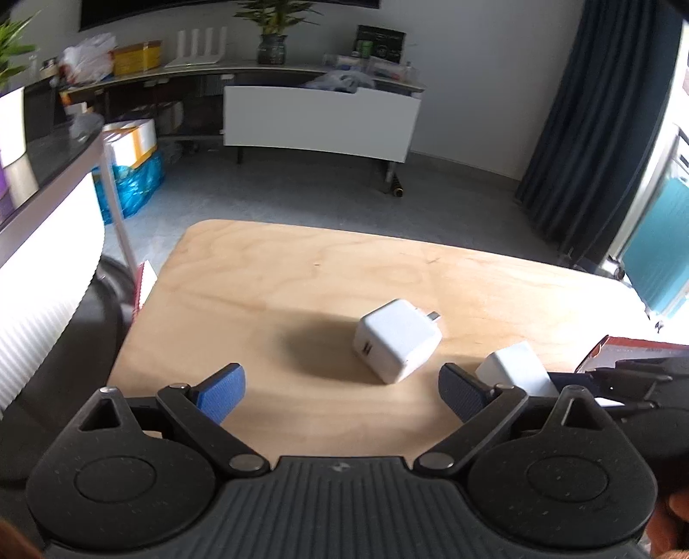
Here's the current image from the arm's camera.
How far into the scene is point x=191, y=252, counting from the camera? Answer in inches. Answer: Depth: 9 in.
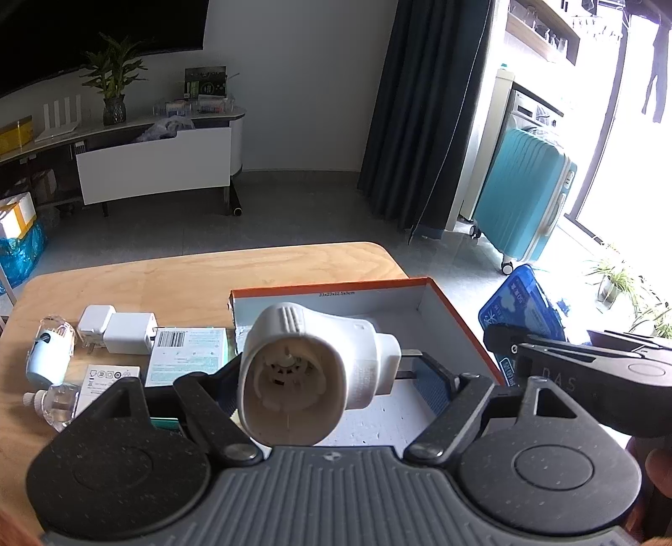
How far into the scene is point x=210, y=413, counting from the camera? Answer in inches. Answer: Depth: 3 in.
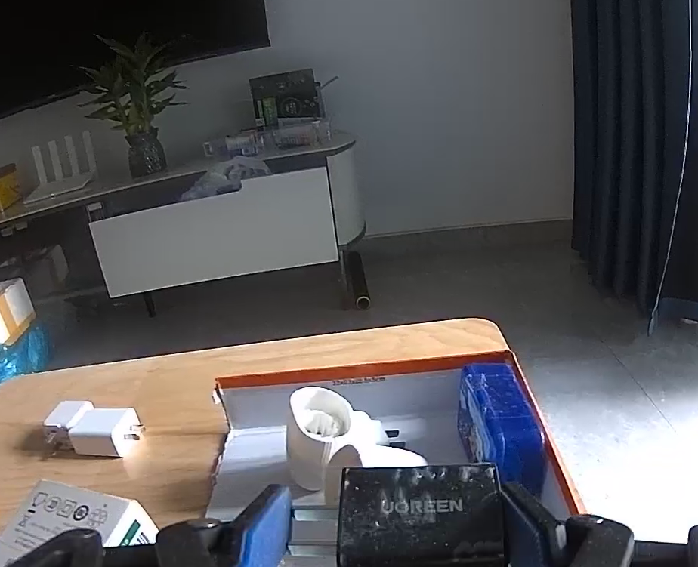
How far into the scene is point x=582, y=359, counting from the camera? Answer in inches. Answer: Depth: 44 in.
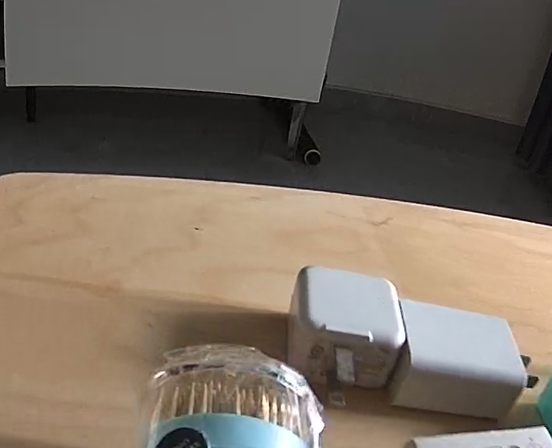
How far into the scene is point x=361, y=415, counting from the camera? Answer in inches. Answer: Depth: 7 in.
